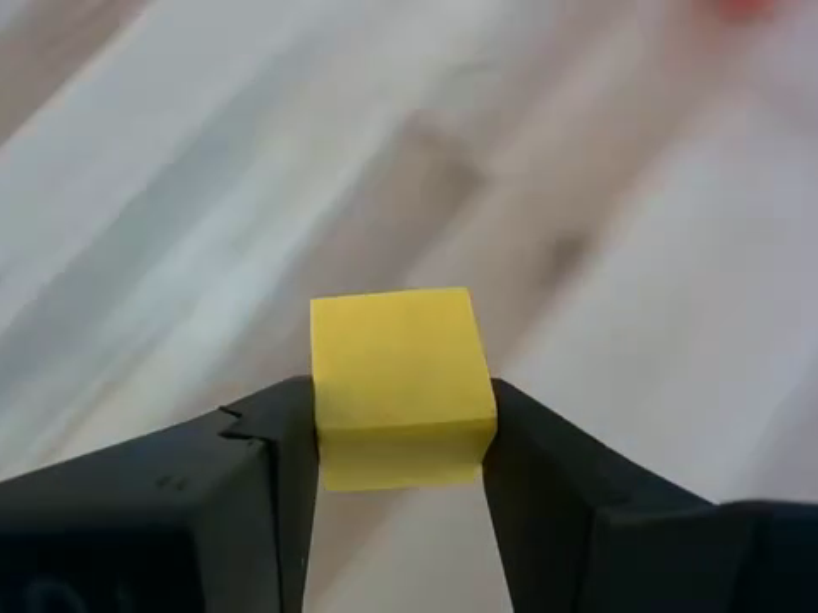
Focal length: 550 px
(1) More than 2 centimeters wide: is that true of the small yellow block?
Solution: Yep.
